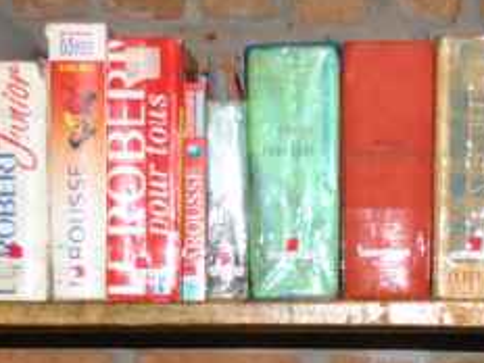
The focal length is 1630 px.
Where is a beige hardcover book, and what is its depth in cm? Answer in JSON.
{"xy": [478, 165], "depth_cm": 136.4}
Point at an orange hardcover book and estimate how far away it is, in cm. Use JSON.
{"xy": [389, 167], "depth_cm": 136.9}
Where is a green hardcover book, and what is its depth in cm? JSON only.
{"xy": [293, 170], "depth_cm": 136.9}
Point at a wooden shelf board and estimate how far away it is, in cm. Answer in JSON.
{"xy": [332, 322], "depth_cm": 135.4}
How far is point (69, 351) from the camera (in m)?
1.739
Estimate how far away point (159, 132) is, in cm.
137.5
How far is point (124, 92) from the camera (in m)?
1.371
